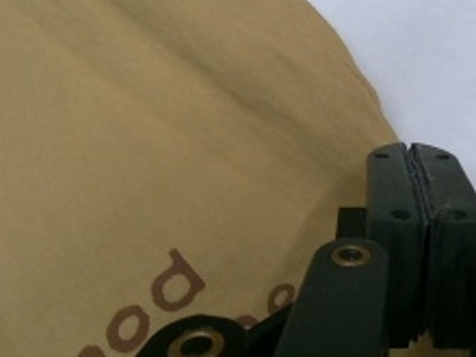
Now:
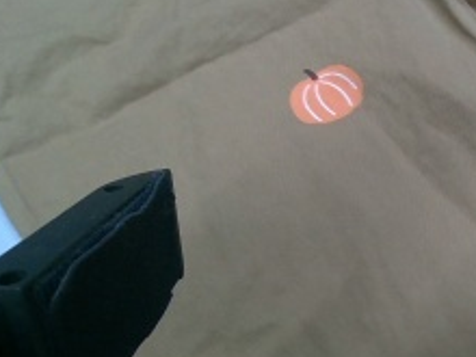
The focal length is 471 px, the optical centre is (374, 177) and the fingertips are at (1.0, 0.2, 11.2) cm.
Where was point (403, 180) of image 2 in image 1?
[39, 65]
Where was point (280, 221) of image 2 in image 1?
out of view
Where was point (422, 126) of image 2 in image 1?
out of view
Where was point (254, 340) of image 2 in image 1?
out of view
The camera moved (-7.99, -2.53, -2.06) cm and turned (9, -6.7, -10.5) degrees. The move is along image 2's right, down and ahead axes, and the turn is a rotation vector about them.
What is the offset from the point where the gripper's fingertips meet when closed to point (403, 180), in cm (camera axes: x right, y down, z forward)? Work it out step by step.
In image 1: (39, 65)
Lens distortion: small
Corrected for the turn = (39, 65) rotated by (-9, 6.7, 10.5) degrees = (141, 97)
Parallax in x = 141 - 403 = -262 px
Pixels from centre = 141 - 374 = -233 px
Depth = (focal length · move right - pixels from centre · move ahead) / parallax = (471 · (-7.99) - (-233) · (-2.06)) / (-262) = (-3763.29 - 479.98) / (-262) = -4243.27 / (-262) = 16.2 cm
Right of the camera = (x - centre x) · depth / focal length = (403 - 374) · 16.2 / 471 = 1.0 cm
Down from the camera = (y - centre y) · depth / focal length = (180 - 177) · 16.2 / 471 = 0.1 cm
From the fingertips = (right, down, depth) - fingertips = (1.0, 0.1, 16.2) - (1.0, 0.2, 11.2) = (0.0, -0.1, 5.0) cm
If I closed now, would that point be between the fingertips? no
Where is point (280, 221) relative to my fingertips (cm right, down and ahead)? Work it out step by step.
In image 1: out of view, so can't triangulate
Depth by eye ≈ 14.9 cm
Right of the camera = (x - centre x) · depth / focal length = (280 - 374) · 14.9 / 471 = -3.0 cm
Down from the camera = (y - centre y) · depth / focal length = (221 - 177) · 14.9 / 471 = 1.4 cm
From the fingertips = (right, down, depth) - fingertips = (-3.0, 1.4, 14.9) - (1.0, 0.2, 11.2) = (-4.0, 1.2, 3.7) cm
If I closed now, would that point be between the fingertips? no
